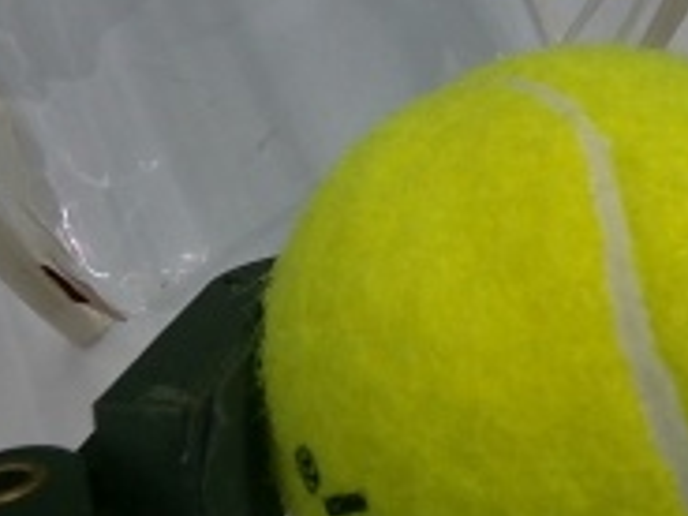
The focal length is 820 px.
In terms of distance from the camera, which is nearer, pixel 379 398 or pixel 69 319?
pixel 379 398

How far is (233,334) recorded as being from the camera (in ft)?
0.27

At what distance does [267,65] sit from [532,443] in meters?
0.31

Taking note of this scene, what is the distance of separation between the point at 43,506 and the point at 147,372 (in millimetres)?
14

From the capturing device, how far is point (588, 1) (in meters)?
0.36

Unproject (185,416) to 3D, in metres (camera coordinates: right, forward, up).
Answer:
(-0.012, 0.069, -0.013)

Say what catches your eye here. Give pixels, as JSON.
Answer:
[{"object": "clear bag", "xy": [233, 54]}]

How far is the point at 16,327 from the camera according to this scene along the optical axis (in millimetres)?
306

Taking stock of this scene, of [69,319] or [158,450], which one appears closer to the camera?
[158,450]

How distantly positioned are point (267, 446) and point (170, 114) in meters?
0.28

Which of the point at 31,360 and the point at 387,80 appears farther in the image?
the point at 387,80

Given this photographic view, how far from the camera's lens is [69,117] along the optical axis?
1.113 ft

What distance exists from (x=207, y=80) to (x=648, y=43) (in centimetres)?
17.6

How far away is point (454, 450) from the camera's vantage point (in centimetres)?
5.7

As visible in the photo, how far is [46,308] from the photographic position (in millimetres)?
266

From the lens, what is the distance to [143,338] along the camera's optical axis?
11.91 inches

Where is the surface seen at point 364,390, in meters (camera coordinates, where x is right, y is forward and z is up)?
(0.002, 0.062, -0.010)

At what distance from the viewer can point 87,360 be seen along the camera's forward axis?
0.984 feet
